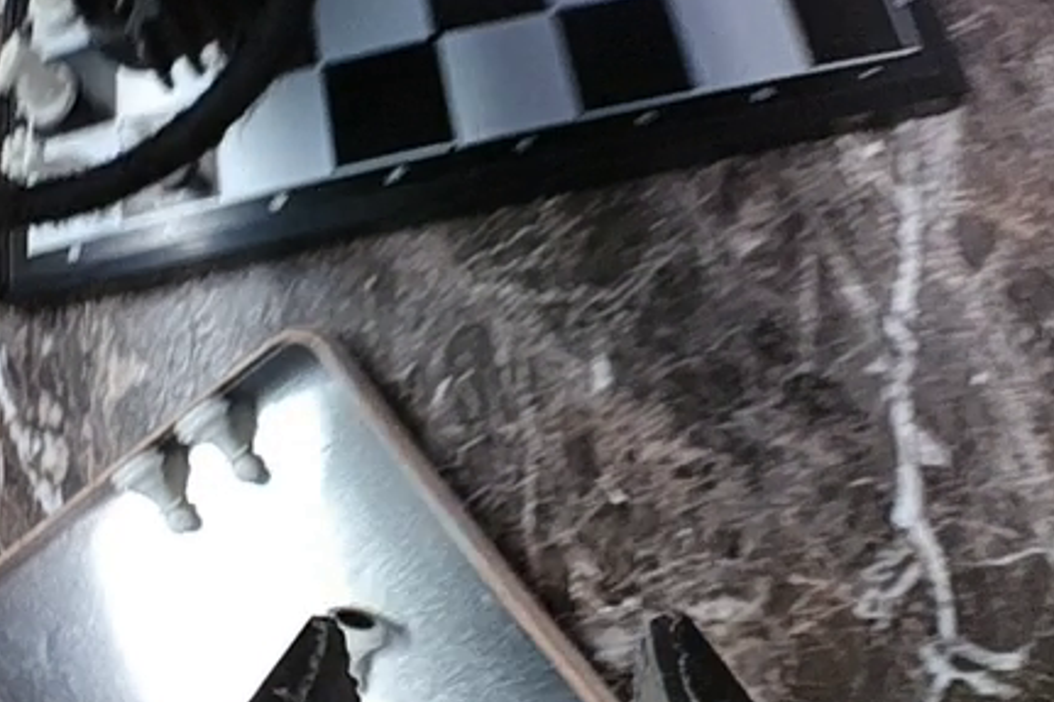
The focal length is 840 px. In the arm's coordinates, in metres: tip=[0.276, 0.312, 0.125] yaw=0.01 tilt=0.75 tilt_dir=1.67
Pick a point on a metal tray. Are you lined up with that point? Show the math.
Metal tray: pixel (101, 656)
Going straight down, the gripper lands at: (534, 570)
Error right in the picture: about -0.121 m
Error up in the picture: about -0.033 m
Picture right, in the arm's axes = (cos(yaw), sin(yaw)) = (cos(0.01), sin(0.01)) = (1.000, 0.010)
Picture up, in the arm's axes = (-sin(yaw), cos(yaw)) = (-0.010, 1.000)
Move = error right * picture right + error up * picture up = -0.121 * (1.000, 0.010) + (-0.033) * (-0.010, 1.000) = (-0.121, -0.034) m
Goal = tip + move = (0.276, 0.312) + (-0.121, -0.034) = (0.155, 0.278) m
Distance to move = sqrt((-0.121)^2 + (-0.034)^2) = 0.126 m
Lined up (within 0.02 m)? 0.126 >= 0.02, so no
